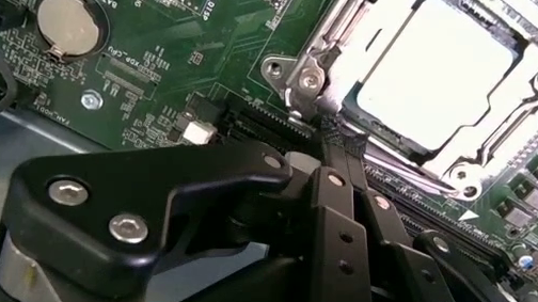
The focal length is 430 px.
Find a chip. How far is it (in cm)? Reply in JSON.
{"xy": [436, 69], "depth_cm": 14.2}
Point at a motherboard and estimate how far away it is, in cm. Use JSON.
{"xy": [196, 21], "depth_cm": 14.4}
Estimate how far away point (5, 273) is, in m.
0.07
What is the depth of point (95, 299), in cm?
6.8
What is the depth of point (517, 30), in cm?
13.8
